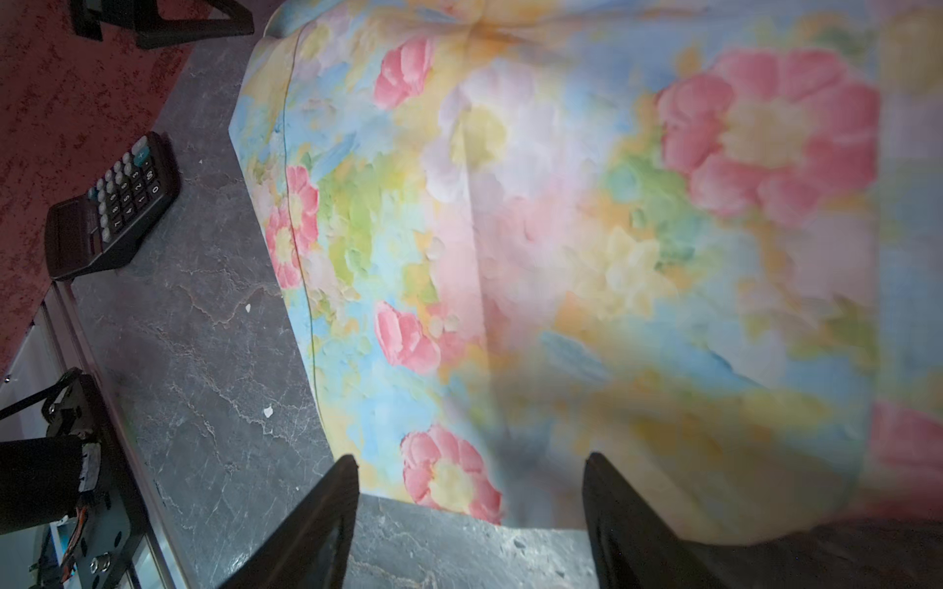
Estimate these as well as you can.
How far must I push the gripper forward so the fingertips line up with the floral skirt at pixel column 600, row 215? Around 41 mm forward.
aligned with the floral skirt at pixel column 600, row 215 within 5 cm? nope
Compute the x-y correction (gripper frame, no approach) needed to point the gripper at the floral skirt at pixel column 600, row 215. Move 42 mm right and 60 mm up.
